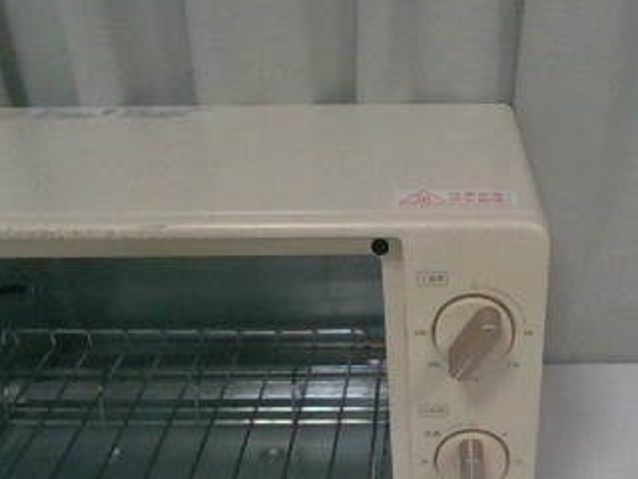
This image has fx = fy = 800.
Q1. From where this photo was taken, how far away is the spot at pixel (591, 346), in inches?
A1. 23in

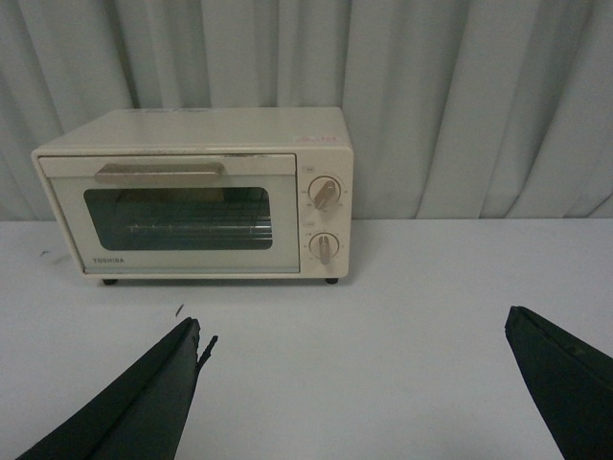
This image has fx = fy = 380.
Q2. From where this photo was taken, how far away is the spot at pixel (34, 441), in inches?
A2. 13in

